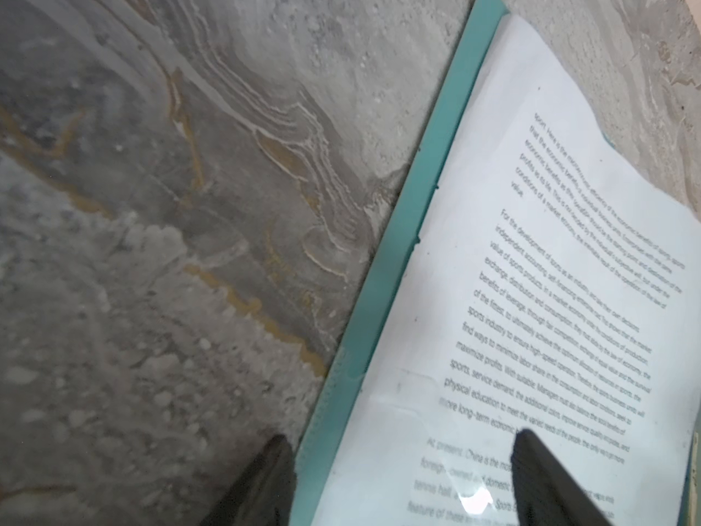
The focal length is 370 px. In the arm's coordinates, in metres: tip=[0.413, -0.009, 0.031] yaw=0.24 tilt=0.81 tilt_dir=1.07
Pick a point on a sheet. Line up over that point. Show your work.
Sheet: pixel (549, 329)
Spot straight below the gripper: (359, 429)
Gap right in the picture ~ 0.096 m
Gap up in the picture ~ 0.021 m
Picture right, in the arm's axes = (cos(yaw), sin(yaw)) = (cos(0.24), sin(0.24)) = (0.971, 0.238)
Picture up, in the arm's axes = (-sin(yaw), cos(yaw)) = (-0.238, 0.971)
Move = gap right * picture right + gap up * picture up = 0.096 * (0.971, 0.238) + 0.021 * (-0.238, 0.971) = (0.088, 0.043) m
New position = tip + move = (0.413, -0.009) + (0.088, 0.043) = (0.501, 0.034) m
Distance to move = sqrt(0.088**2 + 0.043**2) = 0.098 m
Lined up to begin with (within 0.02 m)? 0.098 >= 0.02, so no
